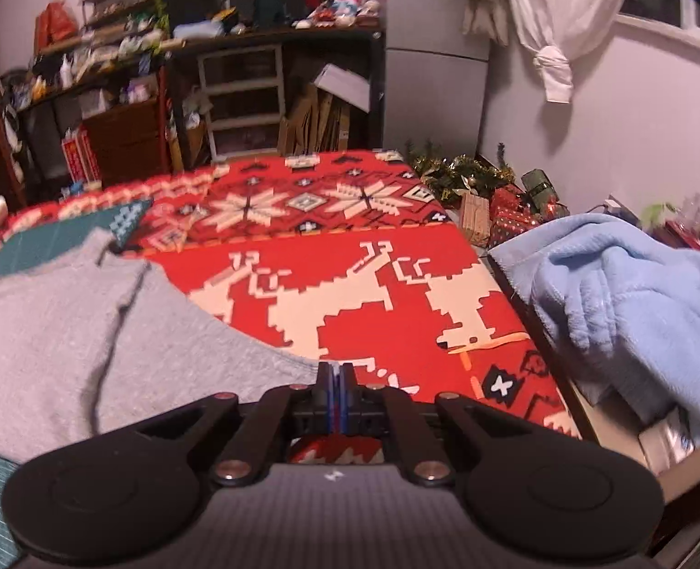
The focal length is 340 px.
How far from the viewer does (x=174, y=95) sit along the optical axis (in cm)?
125.4

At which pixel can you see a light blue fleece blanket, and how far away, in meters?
(620,299), 0.198 meters

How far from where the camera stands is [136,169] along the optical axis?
59.05 inches

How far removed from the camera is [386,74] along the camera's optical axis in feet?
4.210

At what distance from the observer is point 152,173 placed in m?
1.528

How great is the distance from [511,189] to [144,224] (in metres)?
1.330

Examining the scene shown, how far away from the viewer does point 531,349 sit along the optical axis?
201mm

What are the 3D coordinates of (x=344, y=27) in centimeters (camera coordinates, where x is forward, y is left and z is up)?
(117.2, 0.9, 112.9)

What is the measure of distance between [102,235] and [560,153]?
142.3cm

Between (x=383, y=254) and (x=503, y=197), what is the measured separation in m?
1.135

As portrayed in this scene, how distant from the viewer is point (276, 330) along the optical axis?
21.8 centimetres

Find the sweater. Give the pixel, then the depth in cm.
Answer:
(117, 335), 19.6 cm

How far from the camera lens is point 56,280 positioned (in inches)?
9.06

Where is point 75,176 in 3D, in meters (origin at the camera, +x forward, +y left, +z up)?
(1.516, 1.704, 0.685)

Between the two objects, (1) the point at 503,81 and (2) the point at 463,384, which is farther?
(1) the point at 503,81

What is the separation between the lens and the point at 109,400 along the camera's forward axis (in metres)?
0.160

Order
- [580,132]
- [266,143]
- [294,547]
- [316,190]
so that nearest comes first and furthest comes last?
[294,547] → [316,190] → [580,132] → [266,143]

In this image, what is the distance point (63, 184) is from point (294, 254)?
2419 millimetres

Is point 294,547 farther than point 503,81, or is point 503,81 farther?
point 503,81
